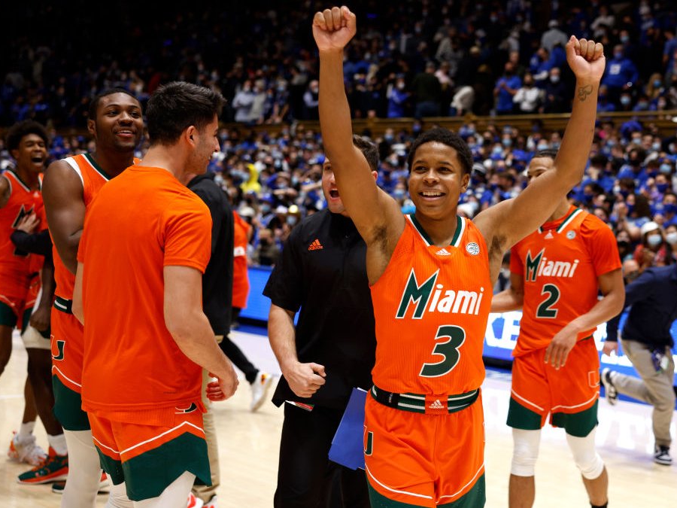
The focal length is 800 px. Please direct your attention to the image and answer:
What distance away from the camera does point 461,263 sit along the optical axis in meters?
2.79

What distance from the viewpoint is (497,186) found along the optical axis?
12365 millimetres

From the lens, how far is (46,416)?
201 inches

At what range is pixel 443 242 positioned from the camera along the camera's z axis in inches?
112

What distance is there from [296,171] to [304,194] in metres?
1.91

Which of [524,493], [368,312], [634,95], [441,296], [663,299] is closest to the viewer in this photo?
[441,296]

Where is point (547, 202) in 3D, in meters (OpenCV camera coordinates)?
(0.75, -0.19, 2.90)

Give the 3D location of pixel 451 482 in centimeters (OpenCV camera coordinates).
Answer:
(39, 79, 277)

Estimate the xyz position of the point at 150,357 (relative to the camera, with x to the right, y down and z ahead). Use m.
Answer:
(-0.63, 0.35, 2.71)

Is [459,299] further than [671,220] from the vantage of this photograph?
No

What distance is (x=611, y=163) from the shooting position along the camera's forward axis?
12200 millimetres

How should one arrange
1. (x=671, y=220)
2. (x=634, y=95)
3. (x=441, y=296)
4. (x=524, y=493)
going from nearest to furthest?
1. (x=441, y=296)
2. (x=524, y=493)
3. (x=671, y=220)
4. (x=634, y=95)

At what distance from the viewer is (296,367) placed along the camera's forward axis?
3.07 meters

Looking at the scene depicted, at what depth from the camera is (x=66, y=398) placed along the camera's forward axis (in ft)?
12.4

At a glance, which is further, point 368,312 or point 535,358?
point 535,358

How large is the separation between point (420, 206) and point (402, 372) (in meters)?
0.58

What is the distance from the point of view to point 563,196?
2.94 meters

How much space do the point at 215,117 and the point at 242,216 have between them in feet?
35.2

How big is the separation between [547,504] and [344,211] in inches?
109

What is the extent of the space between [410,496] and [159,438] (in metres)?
0.87

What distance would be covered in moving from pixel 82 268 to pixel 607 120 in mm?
12398

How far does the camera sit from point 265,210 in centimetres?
1422
